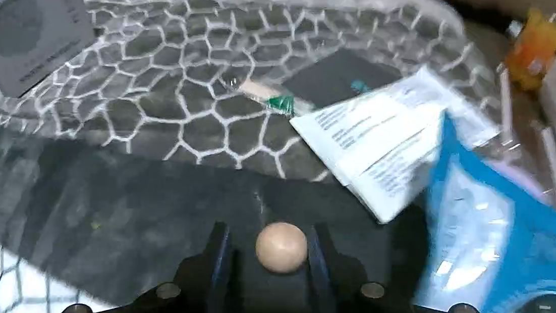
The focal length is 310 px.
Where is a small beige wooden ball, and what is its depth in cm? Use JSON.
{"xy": [281, 247], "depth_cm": 13.4}
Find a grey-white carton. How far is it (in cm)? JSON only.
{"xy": [34, 41], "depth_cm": 21.8}
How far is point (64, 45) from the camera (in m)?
0.250
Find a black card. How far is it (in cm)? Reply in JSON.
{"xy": [341, 76], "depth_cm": 23.3}
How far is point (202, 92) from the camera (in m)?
0.222
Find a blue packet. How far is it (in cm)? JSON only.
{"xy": [508, 233], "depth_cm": 11.5}
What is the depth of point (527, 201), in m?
0.120
